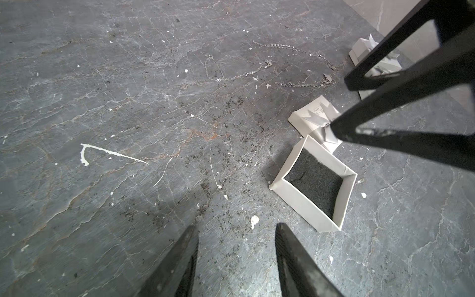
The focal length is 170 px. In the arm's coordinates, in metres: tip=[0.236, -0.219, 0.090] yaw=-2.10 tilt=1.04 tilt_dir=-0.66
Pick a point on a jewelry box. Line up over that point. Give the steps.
Jewelry box: pixel (303, 203)
Spot straight below the gripper: (219, 242)
Error right in the image ≈ 0.083 m
Error up in the image ≈ 0.033 m
Image right, in the arm's axes = (cos(yaw), sin(yaw)) = (cos(-2.10), sin(-2.10)) = (-0.505, -0.863)
Image up, in the arm's axes = (-sin(yaw), cos(yaw)) = (0.863, -0.505)
Move = error right × image right + error up × image up = 0.083 × (-0.505, -0.863) + 0.033 × (0.863, -0.505) = (-0.013, -0.088) m
New position = tip + move = (0.236, -0.219) + (-0.013, -0.088) = (0.223, -0.307) m
Length of the move = √((-0.013)² + (-0.088)²) = 0.089 m
Lined up already (within 0.02 m)? 0.089 ≥ 0.02, so no
